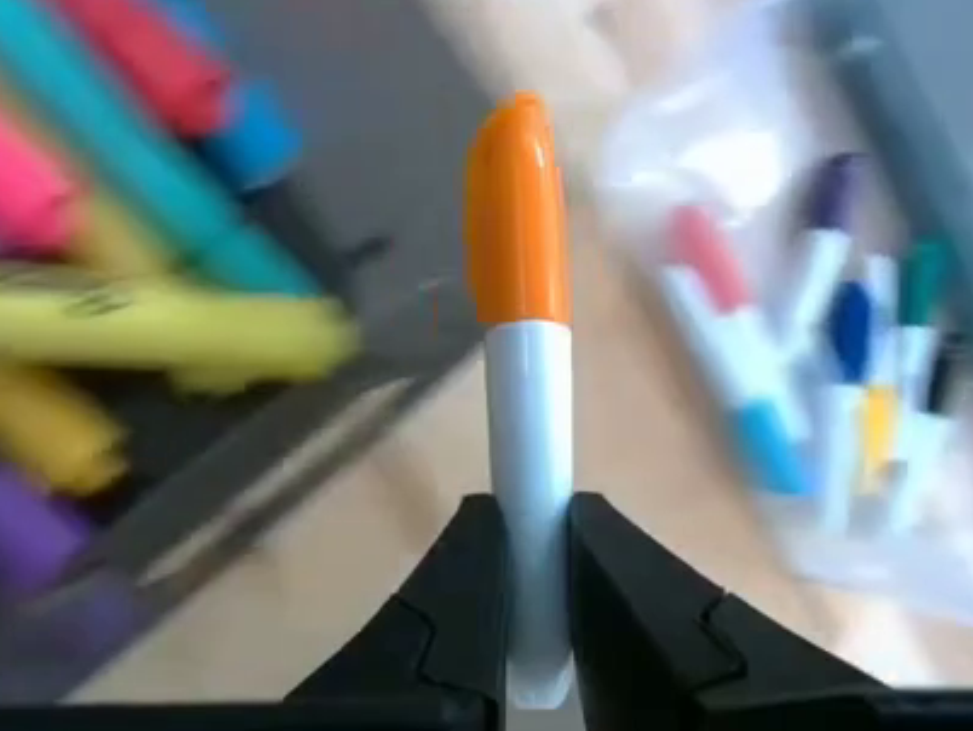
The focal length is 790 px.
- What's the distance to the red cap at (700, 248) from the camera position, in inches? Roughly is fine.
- ~10 inches
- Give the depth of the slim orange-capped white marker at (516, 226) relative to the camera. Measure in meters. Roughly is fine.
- ~0.11 meters
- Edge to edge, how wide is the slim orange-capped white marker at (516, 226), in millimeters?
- ~11 millimeters
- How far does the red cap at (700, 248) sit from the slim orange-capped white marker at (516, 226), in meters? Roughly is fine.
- ~0.16 meters
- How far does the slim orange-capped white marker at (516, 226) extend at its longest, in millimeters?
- ~86 millimeters
